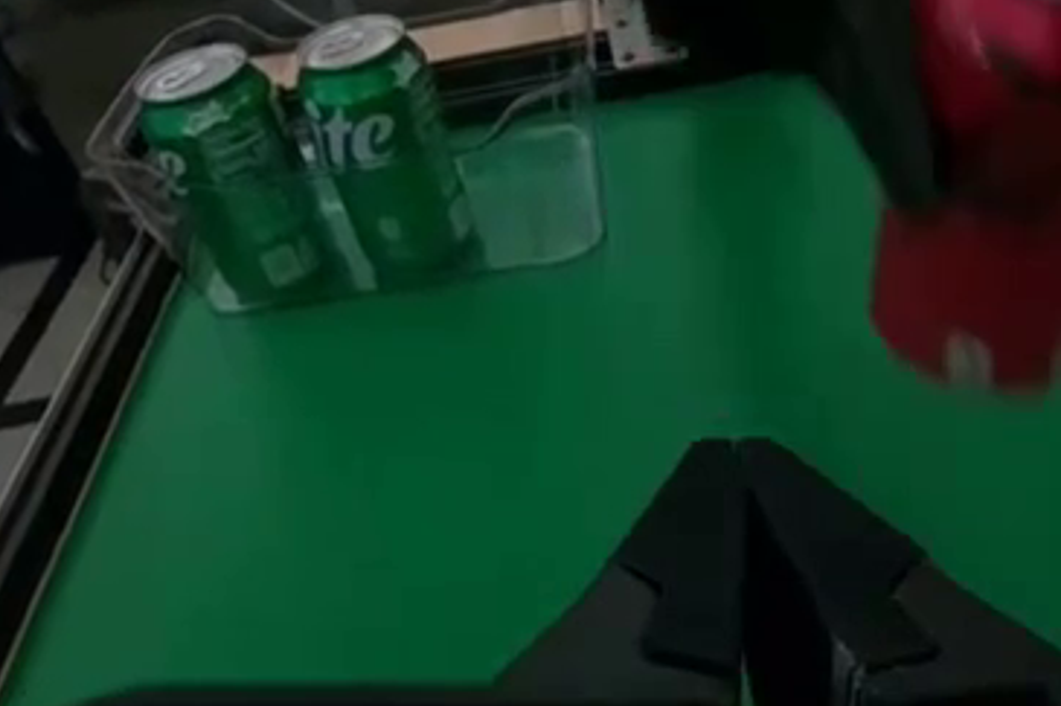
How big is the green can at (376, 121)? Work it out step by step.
Physical span ≈ 13.3 cm
Edges: (345, 22), (425, 274)
Span in the image = √((425 - 345)² + (274 - 22)²) = 264 px
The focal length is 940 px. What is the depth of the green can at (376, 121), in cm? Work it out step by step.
Distance = focal length × physical span / span in the image = 940 × 13.3 / 264 = 47.4 cm
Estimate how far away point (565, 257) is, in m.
0.511
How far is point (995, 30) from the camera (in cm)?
18.7
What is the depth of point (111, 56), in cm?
302.2
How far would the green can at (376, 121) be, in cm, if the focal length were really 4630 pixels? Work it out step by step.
Distance = focal length × physical span / span in the image = 4630 × 13.3 / 264 = 233.3 cm
